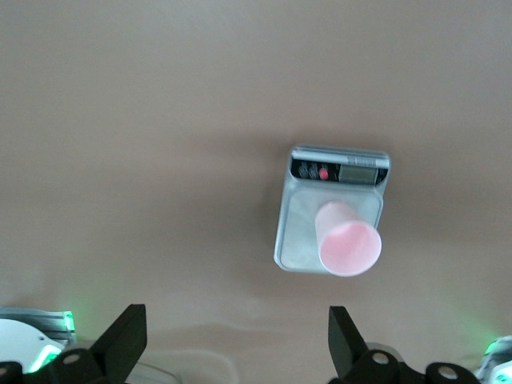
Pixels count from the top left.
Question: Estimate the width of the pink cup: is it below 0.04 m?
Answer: no

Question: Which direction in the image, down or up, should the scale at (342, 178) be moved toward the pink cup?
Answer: down

